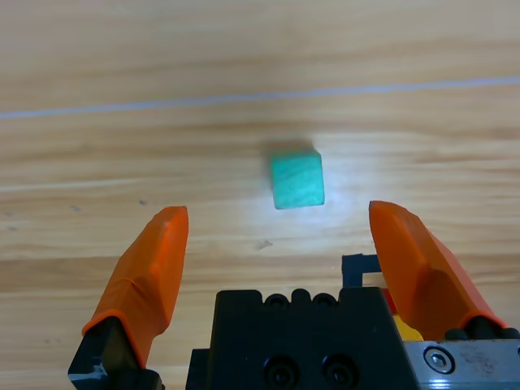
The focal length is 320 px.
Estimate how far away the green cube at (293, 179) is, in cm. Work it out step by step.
Real size ≈ 3.9 cm
Opposite edges: (272, 181), (322, 177)
Size in pixels = √((322 - 272)² + (181 - 177)²) = 50 px
Depth = focal length × real size / size in pixels = 320 × 3.9 / 50 = 25.0 cm
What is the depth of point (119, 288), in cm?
9.0
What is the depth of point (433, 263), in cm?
9.6
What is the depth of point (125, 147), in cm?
28.8
